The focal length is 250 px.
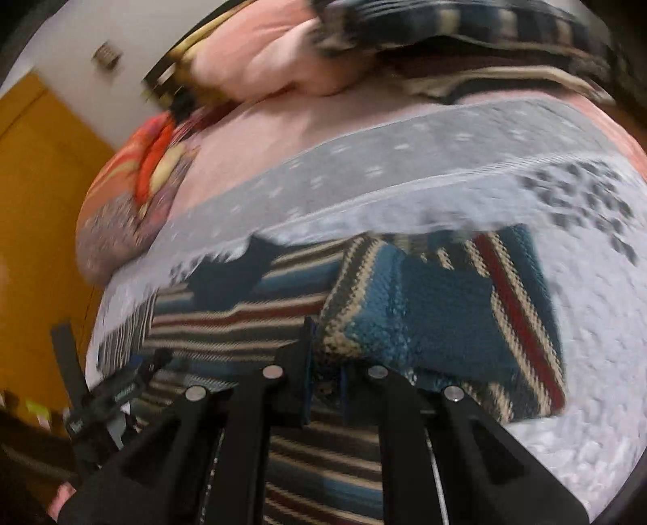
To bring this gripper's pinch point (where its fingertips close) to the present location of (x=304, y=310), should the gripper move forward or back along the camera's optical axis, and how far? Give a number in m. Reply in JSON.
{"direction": "forward", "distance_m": 0.112}

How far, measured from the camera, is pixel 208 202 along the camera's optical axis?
1.636ft

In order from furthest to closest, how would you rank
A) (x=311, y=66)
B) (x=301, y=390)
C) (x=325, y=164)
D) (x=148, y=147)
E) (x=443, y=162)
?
(x=148, y=147) > (x=311, y=66) > (x=325, y=164) > (x=443, y=162) > (x=301, y=390)

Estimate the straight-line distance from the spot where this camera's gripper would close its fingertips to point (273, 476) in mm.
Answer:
175

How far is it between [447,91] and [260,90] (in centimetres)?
55.1

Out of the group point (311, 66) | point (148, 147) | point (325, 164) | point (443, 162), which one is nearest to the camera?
point (443, 162)

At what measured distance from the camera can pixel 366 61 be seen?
404 mm

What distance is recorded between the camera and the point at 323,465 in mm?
158

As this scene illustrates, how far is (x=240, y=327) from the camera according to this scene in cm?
27.2

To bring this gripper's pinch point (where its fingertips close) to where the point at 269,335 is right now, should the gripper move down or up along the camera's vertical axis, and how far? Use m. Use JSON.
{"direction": "down", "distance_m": 0.036}

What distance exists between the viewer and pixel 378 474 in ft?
0.45

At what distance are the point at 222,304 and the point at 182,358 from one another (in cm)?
10.9

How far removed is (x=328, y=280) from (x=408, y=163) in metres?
0.18

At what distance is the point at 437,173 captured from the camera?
0.842 feet

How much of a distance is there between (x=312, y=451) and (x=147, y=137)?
2.860 feet

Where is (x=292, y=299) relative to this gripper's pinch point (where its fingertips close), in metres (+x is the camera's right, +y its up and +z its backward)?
(-0.035, 0.001, -0.125)

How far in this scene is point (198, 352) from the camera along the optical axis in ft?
0.94

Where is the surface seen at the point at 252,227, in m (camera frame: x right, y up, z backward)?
(-0.112, 0.060, -0.372)

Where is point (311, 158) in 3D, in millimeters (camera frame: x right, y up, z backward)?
(-24, 176, -382)

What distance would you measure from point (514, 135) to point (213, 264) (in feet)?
1.59

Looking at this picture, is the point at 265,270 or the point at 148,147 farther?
the point at 148,147

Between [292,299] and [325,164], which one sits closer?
[292,299]

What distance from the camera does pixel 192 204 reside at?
0.55 m

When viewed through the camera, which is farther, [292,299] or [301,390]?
[292,299]

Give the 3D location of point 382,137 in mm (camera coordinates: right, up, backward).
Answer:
(84, 190, -328)

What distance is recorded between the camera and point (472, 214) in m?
0.21

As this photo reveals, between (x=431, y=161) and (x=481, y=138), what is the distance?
8.7 centimetres
